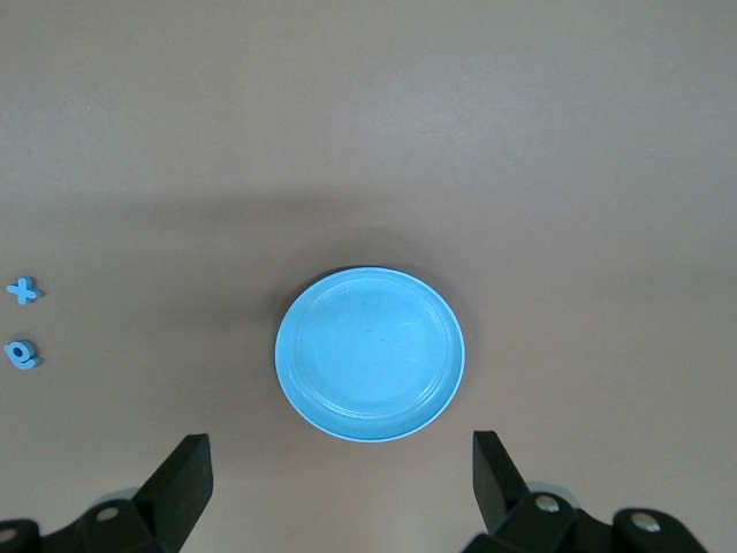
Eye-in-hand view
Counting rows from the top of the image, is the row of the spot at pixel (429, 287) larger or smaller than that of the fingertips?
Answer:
The row number is smaller for the spot at pixel (429, 287).
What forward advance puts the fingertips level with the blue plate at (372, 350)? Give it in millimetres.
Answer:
Still 316 mm.
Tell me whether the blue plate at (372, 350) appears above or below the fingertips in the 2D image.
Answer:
The blue plate at (372, 350) appears above the fingertips in the 2D image.
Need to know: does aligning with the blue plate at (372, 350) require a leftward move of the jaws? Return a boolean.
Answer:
False
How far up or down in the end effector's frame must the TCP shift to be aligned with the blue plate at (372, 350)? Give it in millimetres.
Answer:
It's 56 mm down.
